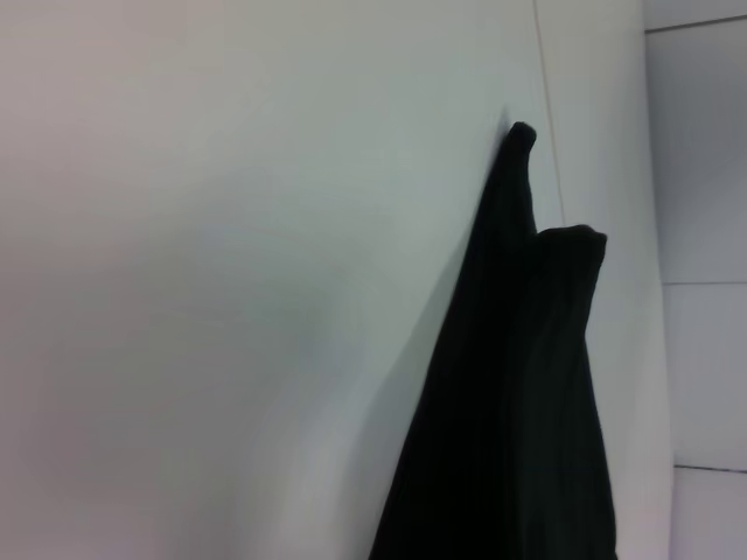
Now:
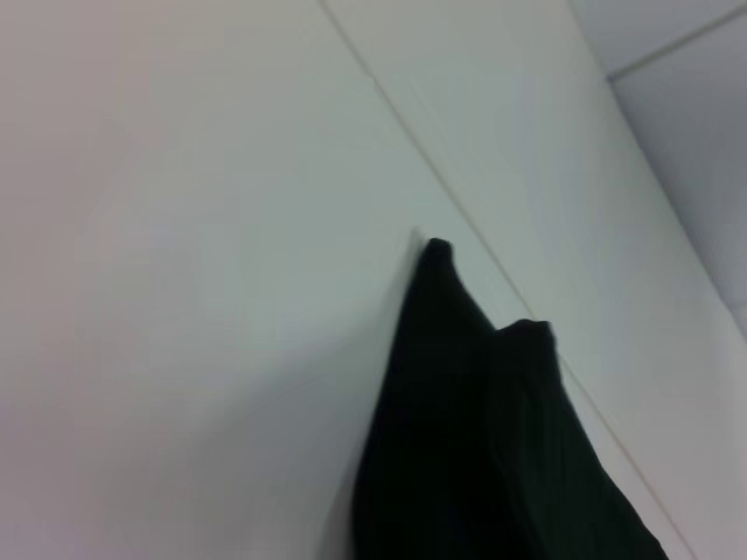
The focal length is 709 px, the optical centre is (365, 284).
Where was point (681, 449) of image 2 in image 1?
[611, 368]
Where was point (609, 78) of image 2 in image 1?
[646, 31]
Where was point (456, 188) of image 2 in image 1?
[543, 23]
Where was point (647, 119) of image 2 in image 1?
[666, 87]
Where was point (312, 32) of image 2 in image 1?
out of view
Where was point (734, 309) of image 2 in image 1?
[668, 294]
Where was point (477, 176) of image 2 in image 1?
[557, 28]
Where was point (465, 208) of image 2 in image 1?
[544, 45]
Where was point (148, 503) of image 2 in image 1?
[319, 74]
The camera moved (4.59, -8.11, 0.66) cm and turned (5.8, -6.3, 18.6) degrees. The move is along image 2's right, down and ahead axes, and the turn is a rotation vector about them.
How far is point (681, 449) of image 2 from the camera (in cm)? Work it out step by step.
In image 1: (611, 368)
Lens distortion: small
Without the rotation = (611, 368) rotated by (-5.8, 6.3, -18.6) degrees = (732, 345)
Parallax in y = 345 - 449 = -104 px
Pixels from centre = 345 - 284 = 61 px
Depth = (focal length * move down - pixels from centre * move ahead) / parallax = (709 * (-8.11) - 61 * 0.66) / (-104) = (-5749.99 - 40.26) / (-104) = -5790.25 / (-104) = 55.7 cm
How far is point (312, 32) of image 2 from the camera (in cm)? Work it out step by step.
In image 1: out of view, so can't triangulate
Depth ≈ 31.6 cm
